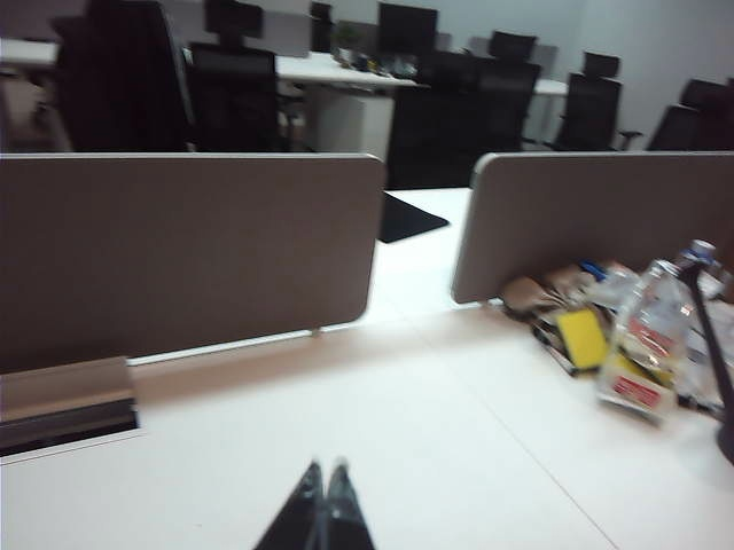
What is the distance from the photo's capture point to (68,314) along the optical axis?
731 mm

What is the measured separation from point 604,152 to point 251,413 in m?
0.832

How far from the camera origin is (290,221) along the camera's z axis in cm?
82.0

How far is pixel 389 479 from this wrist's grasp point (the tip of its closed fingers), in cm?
65.8

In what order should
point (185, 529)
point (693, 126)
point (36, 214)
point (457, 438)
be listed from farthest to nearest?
point (693, 126)
point (457, 438)
point (36, 214)
point (185, 529)

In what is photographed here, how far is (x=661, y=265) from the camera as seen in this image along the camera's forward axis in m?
0.980

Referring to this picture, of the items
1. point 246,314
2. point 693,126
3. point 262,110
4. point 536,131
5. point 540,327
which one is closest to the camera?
point 246,314

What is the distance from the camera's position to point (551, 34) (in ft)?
16.787

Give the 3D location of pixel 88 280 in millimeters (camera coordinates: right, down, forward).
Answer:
(-396, 5, 719)

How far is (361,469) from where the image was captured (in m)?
0.717

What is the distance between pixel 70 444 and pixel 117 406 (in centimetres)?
8.1

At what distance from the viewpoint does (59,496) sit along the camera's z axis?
620 millimetres

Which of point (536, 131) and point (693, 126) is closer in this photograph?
point (693, 126)

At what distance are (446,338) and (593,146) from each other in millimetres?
4081

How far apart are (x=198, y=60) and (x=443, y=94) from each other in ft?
4.284

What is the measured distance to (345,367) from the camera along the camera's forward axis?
2.970 ft

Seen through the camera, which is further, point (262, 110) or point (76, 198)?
point (262, 110)

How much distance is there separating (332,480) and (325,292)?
0.338m

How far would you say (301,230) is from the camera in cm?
83.7

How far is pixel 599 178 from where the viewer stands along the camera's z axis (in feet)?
3.483

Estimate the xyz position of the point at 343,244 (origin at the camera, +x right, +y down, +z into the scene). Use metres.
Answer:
(-0.057, -0.055, 0.891)

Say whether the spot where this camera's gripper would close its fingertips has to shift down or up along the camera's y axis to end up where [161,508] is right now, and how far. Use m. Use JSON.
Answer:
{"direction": "down", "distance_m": 0.240}

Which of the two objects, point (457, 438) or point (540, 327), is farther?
point (540, 327)

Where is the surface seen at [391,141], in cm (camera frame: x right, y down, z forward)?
(7.1, -65.4, 252.0)

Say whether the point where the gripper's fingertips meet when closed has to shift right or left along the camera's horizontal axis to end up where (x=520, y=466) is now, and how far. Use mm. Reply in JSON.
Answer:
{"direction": "right", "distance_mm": 218}

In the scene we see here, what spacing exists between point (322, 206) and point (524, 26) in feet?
16.500

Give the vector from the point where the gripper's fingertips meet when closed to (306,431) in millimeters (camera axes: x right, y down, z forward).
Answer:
(-94, 190, 670)
